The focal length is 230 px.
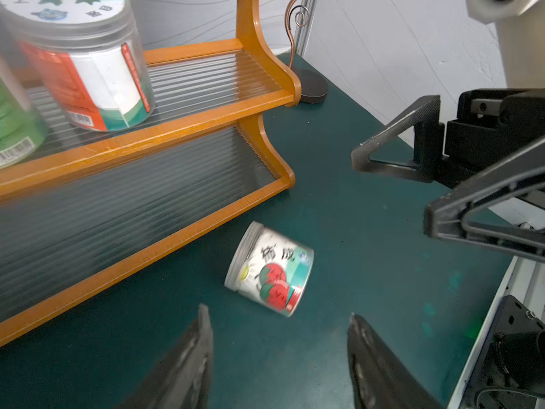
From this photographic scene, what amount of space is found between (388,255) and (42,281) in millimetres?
473

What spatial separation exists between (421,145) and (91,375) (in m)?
0.379

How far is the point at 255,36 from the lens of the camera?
30.9cm

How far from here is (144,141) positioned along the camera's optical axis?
22.1 centimetres

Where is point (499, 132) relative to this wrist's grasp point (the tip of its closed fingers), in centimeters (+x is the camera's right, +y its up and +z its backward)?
(14.5, 9.2, -4.7)

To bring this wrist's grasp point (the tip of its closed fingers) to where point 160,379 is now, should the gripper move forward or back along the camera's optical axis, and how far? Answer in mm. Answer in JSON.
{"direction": "back", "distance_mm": 32}

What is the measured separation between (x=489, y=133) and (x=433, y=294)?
294 mm

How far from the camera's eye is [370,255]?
372mm

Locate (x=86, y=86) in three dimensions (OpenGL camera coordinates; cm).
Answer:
(-14.9, 8.9, -18.7)

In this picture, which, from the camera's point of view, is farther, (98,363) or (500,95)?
(98,363)

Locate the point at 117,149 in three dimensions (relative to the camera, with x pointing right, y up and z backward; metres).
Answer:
(-0.139, 0.046, -0.210)

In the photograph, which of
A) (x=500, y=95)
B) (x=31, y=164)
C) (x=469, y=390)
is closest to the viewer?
(x=500, y=95)

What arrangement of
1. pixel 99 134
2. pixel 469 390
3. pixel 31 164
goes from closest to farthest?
pixel 31 164 → pixel 99 134 → pixel 469 390

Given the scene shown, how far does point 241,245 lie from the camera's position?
0.833 ft

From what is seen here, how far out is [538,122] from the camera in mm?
122

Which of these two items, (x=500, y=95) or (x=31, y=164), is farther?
(x=31, y=164)

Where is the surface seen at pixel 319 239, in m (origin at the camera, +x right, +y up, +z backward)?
(0.077, -0.052, -0.371)

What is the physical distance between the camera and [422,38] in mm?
470

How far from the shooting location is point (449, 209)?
0.112 metres

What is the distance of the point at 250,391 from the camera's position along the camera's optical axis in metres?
0.263

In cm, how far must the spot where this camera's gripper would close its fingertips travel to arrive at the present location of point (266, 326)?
22.4

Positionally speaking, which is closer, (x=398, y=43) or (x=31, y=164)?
(x=31, y=164)

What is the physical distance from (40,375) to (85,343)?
1.57 inches

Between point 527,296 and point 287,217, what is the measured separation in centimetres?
43.4

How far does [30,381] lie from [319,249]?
1.151 feet

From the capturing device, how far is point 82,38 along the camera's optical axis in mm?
165

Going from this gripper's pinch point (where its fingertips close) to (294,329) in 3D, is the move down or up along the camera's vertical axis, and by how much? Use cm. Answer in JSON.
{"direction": "down", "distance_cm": 10.4}
